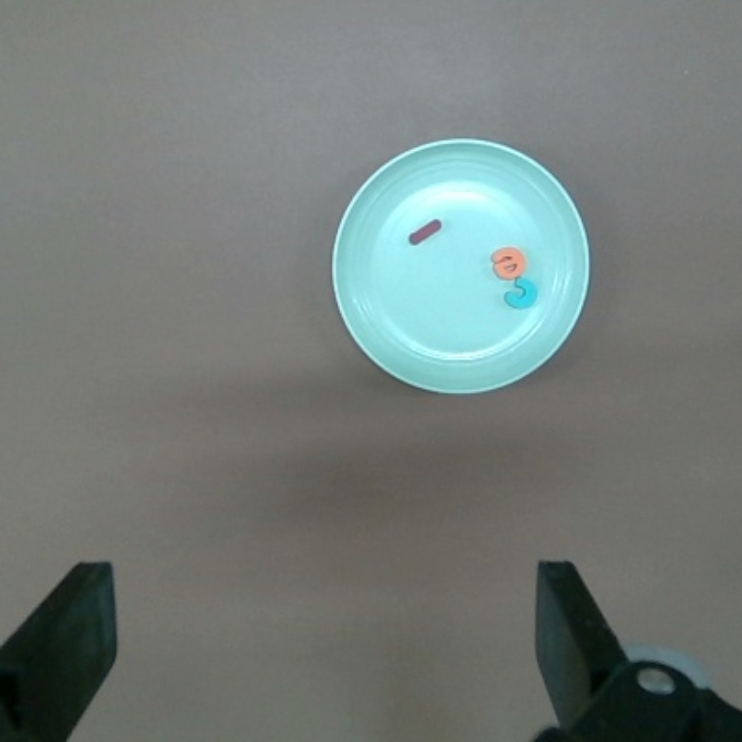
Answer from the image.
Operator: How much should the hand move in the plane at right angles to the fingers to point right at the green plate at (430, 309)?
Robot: Right 56 mm, then up 24 mm.
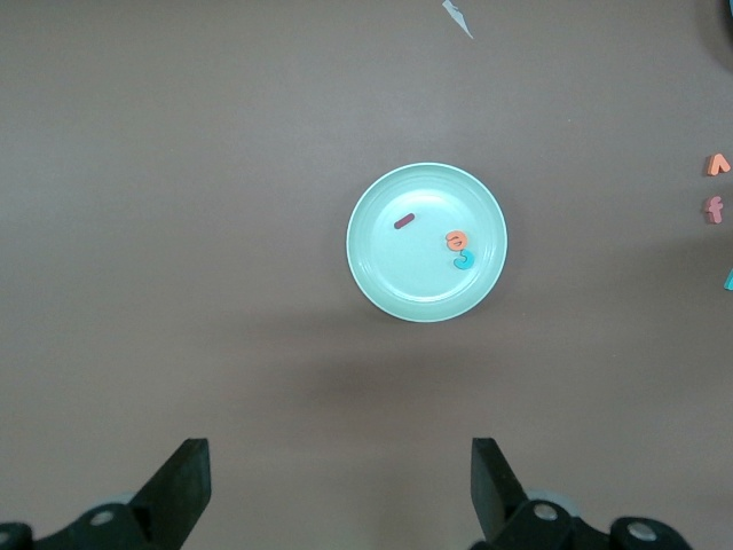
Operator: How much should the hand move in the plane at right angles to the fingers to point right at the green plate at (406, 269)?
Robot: Right 56 mm, then up 39 mm.
